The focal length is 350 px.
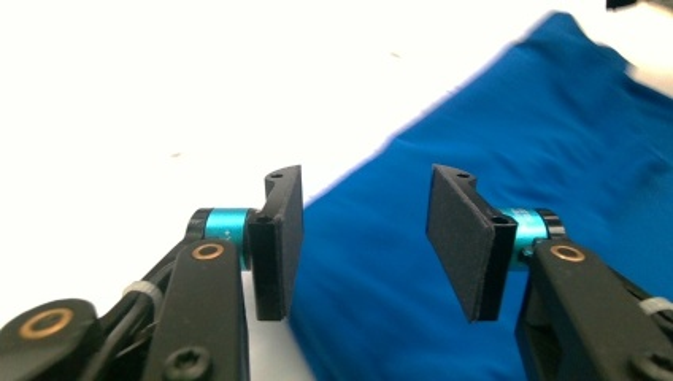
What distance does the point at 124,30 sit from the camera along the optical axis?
256 mm

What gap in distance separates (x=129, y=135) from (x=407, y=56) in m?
0.206

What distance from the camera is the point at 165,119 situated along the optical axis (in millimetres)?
202

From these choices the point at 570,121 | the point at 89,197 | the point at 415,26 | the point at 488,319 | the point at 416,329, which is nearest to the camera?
the point at 488,319

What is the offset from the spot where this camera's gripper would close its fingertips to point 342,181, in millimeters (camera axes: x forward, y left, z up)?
(72, 7, 7)

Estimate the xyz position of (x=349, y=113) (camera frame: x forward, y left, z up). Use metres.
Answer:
(0.223, -0.009, 0.050)

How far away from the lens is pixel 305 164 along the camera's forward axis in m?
0.192

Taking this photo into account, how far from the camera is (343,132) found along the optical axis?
0.211 metres

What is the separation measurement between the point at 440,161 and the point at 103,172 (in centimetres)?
18.2

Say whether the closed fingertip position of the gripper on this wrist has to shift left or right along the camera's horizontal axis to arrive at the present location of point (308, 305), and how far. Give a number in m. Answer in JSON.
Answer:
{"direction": "left", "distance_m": 0.021}

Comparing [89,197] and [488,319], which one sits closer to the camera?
[488,319]

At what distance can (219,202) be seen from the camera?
0.171 meters

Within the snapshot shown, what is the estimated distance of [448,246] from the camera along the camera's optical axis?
100 millimetres

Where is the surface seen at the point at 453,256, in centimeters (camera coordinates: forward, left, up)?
(9.7, -3.3, -1.8)

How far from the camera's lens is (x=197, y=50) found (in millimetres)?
250

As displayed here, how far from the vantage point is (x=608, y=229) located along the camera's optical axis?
0.608 ft

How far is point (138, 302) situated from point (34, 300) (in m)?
0.107

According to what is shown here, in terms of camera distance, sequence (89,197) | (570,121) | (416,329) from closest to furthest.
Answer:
(416,329)
(89,197)
(570,121)

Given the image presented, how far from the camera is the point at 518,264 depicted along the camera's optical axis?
82mm

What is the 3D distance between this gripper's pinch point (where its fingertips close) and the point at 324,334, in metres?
0.058

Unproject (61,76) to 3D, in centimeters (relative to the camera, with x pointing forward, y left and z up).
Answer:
(21.6, 17.5, 7.2)

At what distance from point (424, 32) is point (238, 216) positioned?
0.281 m

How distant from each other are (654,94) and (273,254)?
0.329 m

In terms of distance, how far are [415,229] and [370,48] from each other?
173mm

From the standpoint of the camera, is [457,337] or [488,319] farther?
[457,337]

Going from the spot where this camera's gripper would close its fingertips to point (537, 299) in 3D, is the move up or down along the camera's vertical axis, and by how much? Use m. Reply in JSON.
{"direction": "down", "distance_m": 0.022}
